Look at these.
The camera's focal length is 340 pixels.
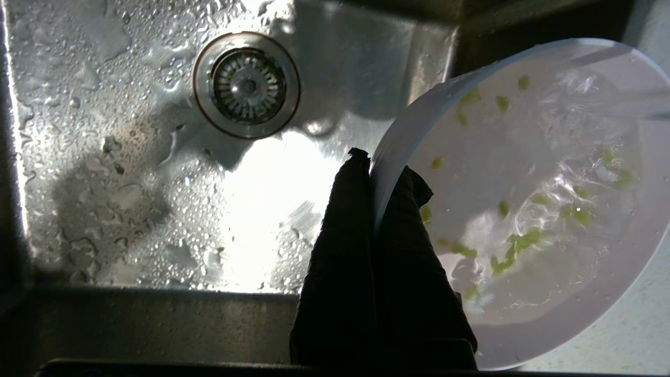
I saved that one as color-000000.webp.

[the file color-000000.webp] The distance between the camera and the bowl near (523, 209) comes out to 17 cm.
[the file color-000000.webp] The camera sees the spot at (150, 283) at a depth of 44 cm.
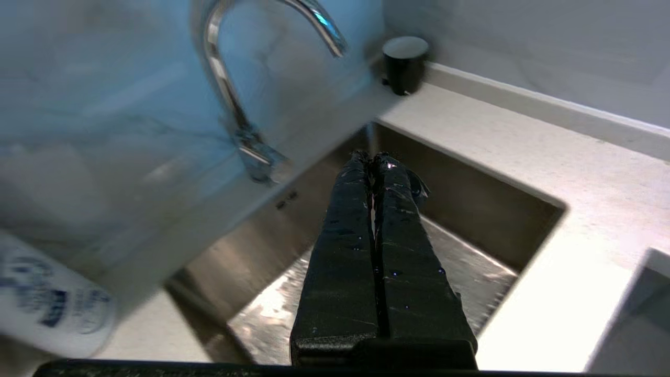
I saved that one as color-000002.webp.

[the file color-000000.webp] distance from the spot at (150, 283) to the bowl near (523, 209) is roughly 44 cm
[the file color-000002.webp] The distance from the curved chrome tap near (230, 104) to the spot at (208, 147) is 11 cm.
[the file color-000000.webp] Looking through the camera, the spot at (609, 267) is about 17 cm away.
